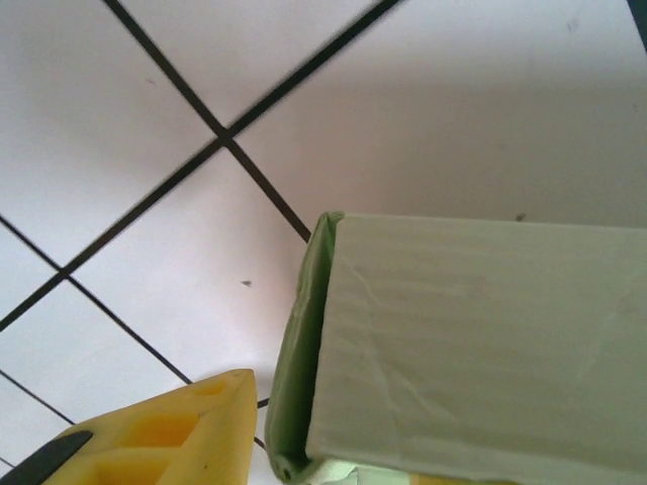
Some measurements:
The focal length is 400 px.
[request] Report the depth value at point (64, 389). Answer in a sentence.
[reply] Relative to the camera, point (64, 389) sits at a depth of 21.3 centimetres.
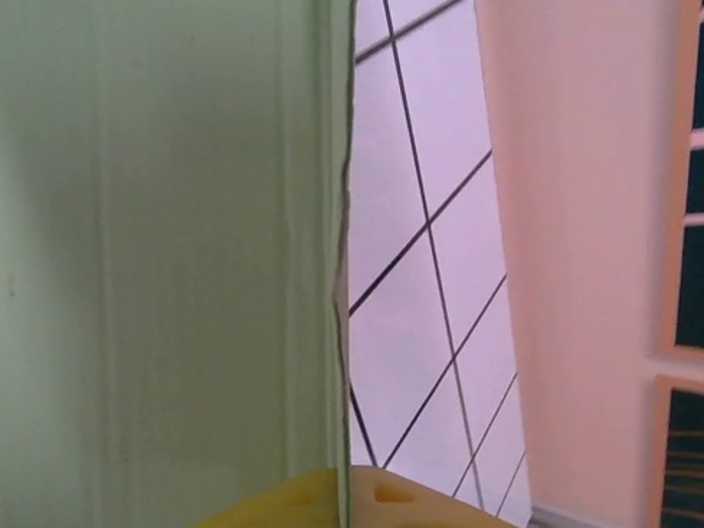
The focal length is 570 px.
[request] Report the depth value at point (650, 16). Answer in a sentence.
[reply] Relative to the camera, point (650, 16) sits at a depth of 33.2 centimetres.
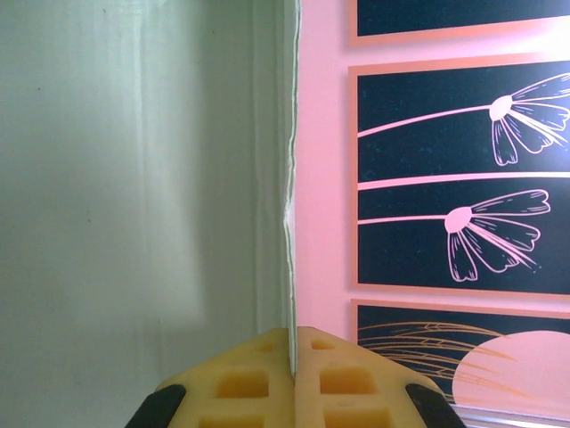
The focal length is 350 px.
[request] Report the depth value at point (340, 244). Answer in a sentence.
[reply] Relative to the camera, point (340, 244) sits at a depth of 53.1 centimetres.
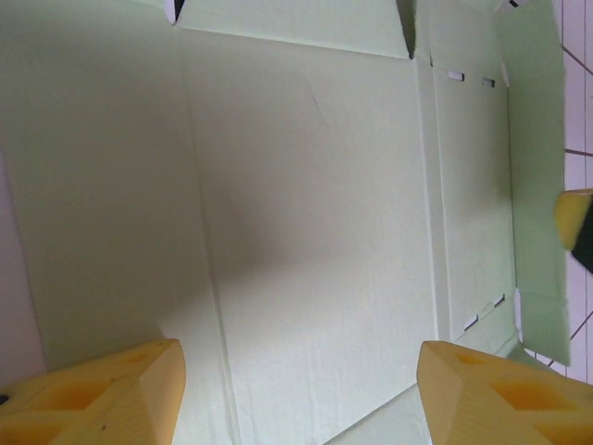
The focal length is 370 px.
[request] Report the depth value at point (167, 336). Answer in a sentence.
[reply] Relative to the camera, point (167, 336) sits at a depth of 9.5 centimetres.
